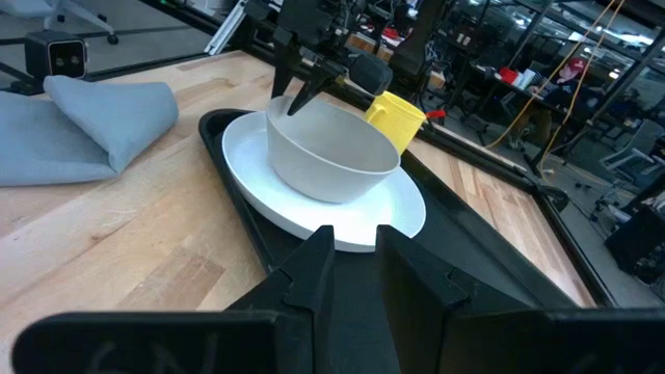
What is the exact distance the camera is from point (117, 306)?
21.8 centimetres

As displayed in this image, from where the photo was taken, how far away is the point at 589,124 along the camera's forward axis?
3.475 metres

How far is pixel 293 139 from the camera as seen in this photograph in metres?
0.456

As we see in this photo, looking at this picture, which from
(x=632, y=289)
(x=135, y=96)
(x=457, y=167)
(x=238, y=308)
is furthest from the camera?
(x=632, y=289)

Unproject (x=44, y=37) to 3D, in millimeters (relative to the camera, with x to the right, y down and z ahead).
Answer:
(-294, -150, 345)

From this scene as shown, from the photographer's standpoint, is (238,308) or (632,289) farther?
(632,289)

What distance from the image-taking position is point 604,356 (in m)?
0.037

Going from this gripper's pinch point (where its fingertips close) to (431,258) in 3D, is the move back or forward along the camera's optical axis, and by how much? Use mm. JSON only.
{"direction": "back", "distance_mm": 29}

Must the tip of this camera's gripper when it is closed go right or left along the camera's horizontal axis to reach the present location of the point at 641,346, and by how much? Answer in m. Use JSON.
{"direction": "right", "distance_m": 0.023}

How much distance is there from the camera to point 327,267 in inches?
3.16

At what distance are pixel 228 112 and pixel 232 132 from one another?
0.067m

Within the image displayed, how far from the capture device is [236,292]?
261 mm

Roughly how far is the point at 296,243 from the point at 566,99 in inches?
162.08

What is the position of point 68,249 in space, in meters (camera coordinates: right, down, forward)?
(-0.184, 0.046, 0.235)

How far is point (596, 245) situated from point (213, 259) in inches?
140.64

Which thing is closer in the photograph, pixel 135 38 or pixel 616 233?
pixel 135 38

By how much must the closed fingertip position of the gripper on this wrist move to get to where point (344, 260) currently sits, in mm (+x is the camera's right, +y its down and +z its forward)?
(3, 57, 227)

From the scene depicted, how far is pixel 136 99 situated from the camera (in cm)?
35.8

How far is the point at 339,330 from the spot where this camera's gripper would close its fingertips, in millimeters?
186

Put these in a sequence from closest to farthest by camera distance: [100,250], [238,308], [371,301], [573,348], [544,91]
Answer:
[573,348] → [238,308] → [100,250] → [371,301] → [544,91]

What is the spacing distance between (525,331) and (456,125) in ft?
12.450

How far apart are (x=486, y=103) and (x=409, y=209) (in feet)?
12.124

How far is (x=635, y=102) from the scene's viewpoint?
338.9 cm

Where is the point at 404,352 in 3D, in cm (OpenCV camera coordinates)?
(1.8, 4.0, 8.1)

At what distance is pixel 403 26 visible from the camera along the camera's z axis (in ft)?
5.601

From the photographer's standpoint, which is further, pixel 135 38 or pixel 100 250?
pixel 135 38

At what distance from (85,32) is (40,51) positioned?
2594 millimetres
